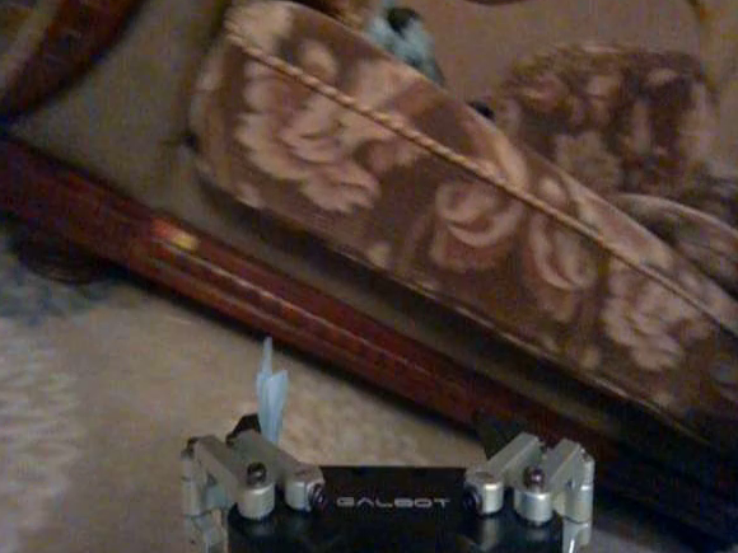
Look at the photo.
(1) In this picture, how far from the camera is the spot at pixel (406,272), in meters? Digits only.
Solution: 0.618
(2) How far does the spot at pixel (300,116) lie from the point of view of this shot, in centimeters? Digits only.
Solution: 53.3
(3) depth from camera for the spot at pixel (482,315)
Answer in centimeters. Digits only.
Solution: 65.9
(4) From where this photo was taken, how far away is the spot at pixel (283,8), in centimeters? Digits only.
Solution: 55.5
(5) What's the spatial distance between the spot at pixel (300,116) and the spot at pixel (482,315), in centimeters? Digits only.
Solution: 35.7
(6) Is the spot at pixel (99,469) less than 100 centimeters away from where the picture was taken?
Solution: yep
